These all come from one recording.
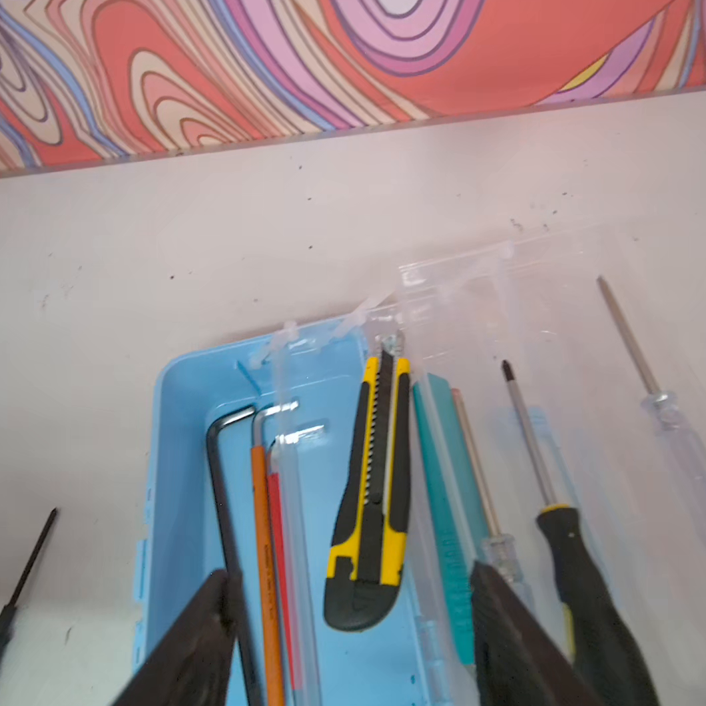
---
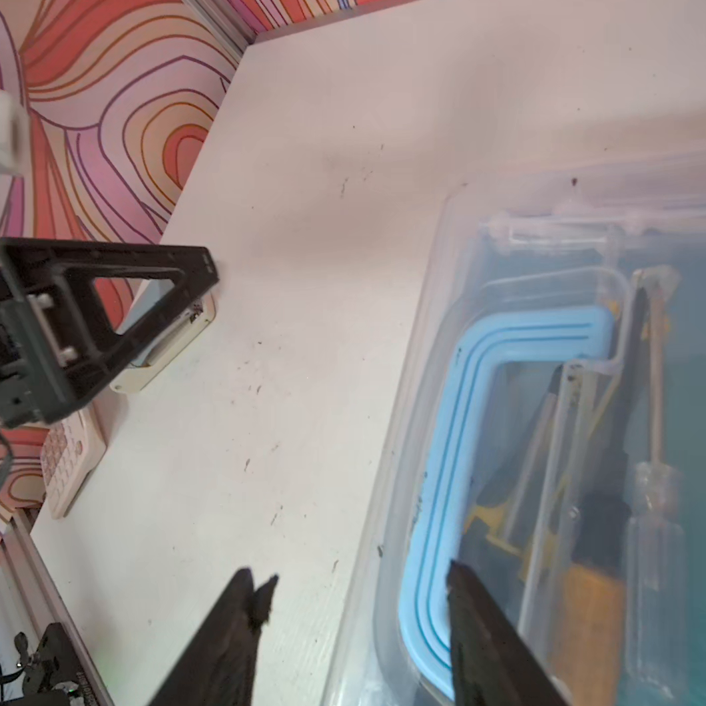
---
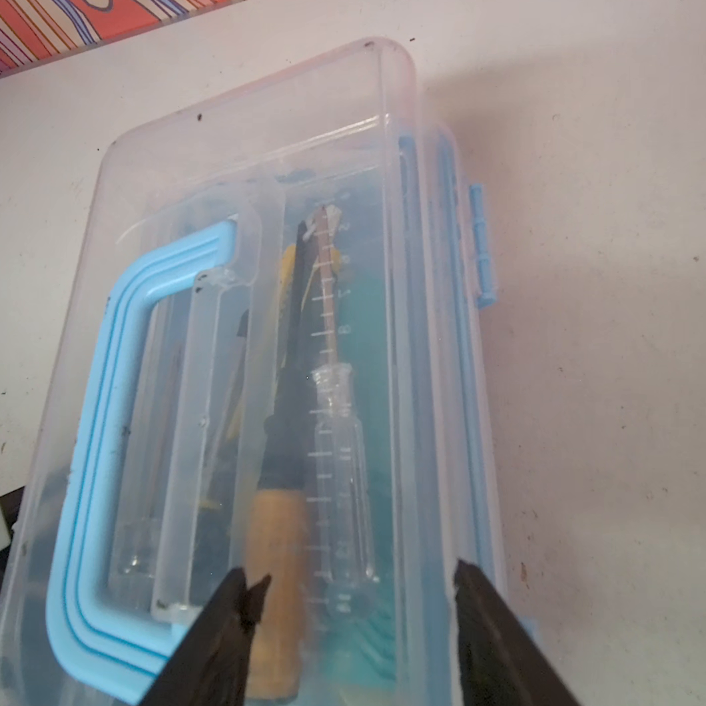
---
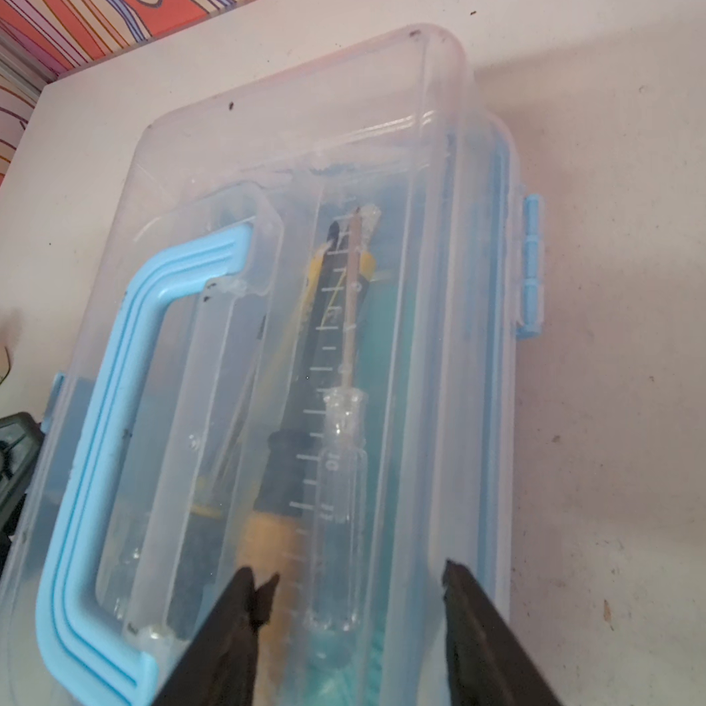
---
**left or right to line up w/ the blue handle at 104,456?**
Left, as far as I can tell.

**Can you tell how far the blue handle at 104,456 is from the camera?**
Estimated at 14.1 cm.

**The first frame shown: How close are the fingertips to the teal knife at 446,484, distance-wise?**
Something like 14.8 cm.

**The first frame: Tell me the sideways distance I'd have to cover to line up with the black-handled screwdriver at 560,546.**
About 9.4 cm right, I think.

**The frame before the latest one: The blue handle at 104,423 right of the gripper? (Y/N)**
N

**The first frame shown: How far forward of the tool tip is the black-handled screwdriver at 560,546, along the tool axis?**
That'd be 7.0 cm.

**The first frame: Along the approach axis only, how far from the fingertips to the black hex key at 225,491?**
20.0 cm forward.

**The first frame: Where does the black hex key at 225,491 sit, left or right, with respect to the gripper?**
Confirmed: left.

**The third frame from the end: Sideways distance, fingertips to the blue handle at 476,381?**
Around 5.1 cm right.

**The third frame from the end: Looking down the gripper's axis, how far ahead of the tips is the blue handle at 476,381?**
About 8.1 cm along the axis.

